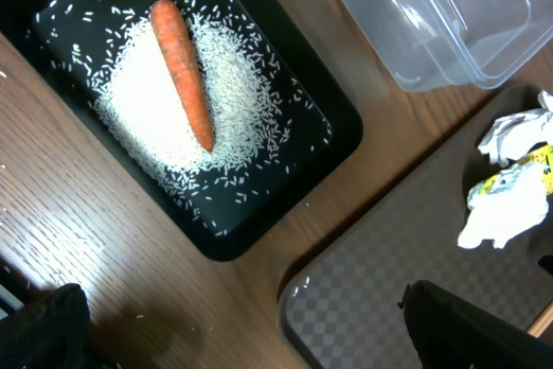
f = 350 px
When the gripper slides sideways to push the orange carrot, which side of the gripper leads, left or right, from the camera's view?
left
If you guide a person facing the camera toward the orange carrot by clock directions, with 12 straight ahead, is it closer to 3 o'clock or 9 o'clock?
3 o'clock
